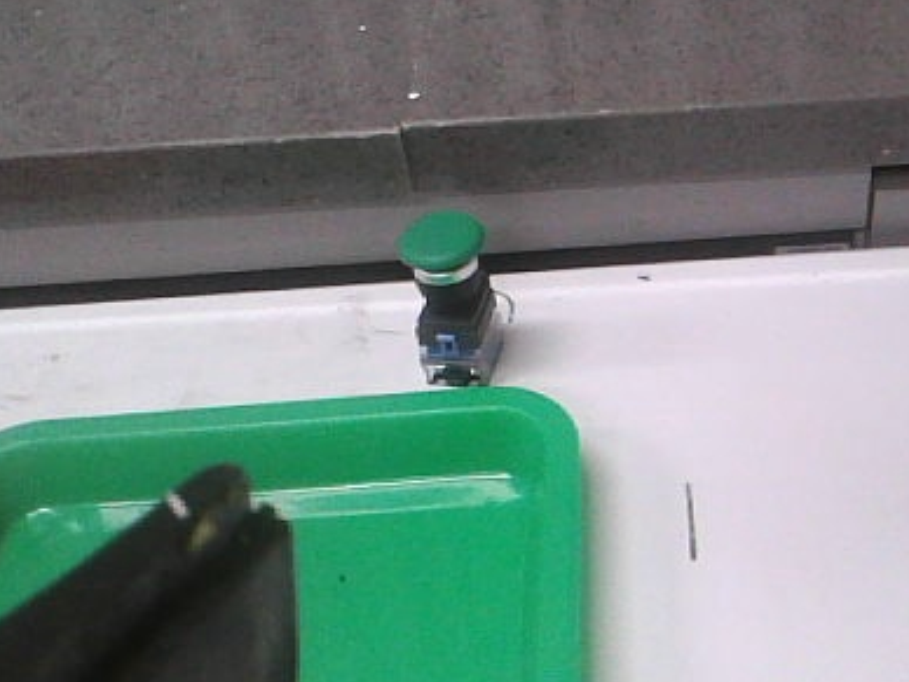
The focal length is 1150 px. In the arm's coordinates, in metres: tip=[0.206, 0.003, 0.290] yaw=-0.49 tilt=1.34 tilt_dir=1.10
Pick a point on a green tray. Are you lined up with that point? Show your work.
Green tray: pixel (406, 603)
Where the gripper would land if lowered straight down: below the image
Error right in the image ~ -0.110 m
Error up in the image ~ 0.201 m
Image right, in the arm's axes = (cos(yaw), sin(yaw)) = (cos(-0.49), sin(-0.49)) = (0.882, -0.471)
Image up, in the arm's axes = (-sin(yaw), cos(yaw)) = (0.471, 0.882)
Move = error right * image right + error up * image up = -0.110 * (0.882, -0.471) + 0.201 * (0.471, 0.882) = (-0.002, 0.229) m
New position = tip + move = (0.206, 0.003) + (-0.002, 0.229) = (0.204, 0.232) m
Distance to move = sqrt((-0.002)**2 + 0.229**2) = 0.229 m
Lined up (within 0.02 m)? 0.229 >= 0.02, so no
